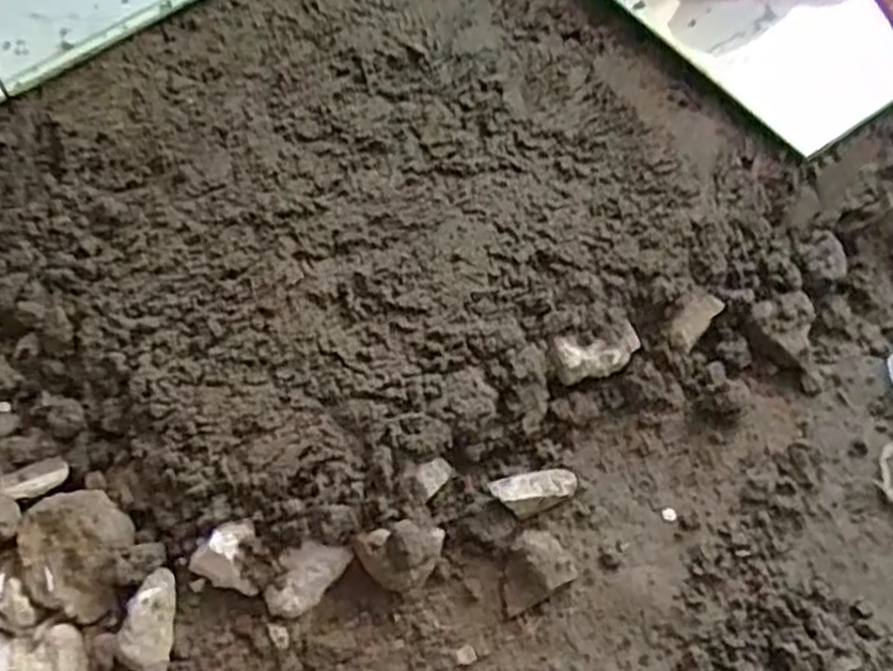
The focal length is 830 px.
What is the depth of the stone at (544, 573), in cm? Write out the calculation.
Edge pixels: (504, 607), (573, 559)
True size ≈ 6.1 cm
Size in pixels = sqrt((573 - 504)^2 + (607 - 559)^2) = 84 px
Distance = focal length * true size / size in pixels = 830 * 6.1 / 84 = 60.3 cm
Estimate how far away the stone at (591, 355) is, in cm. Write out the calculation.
Edge pixels: (553, 364), (641, 341)
True size ≈ 7.0 cm
Size in pixels = sqrt((641 - 553)^2 + (364 - 341)^2) = 91 px
Distance = focal length * true size / size in pixels = 830 * 7.0 / 91 = 63.8 cm
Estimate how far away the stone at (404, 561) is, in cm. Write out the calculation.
Edge pixels: (351, 544), (443, 544)
True size ≈ 6.5 cm
Size in pixels = 443 - 351 = 92 px
Distance = focal length * true size / size in pixels = 830 * 6.5 / 92 = 58.6 cm
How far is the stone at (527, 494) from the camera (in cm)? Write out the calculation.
Edge pixels: (498, 501), (577, 478)
True size ≈ 6.1 cm
Size in pixels = sqrt((577 - 498)^2 + (501 - 478)^2) = 82 px
Distance = focal length * true size / size in pixels = 830 * 6.1 / 82 = 61.7 cm
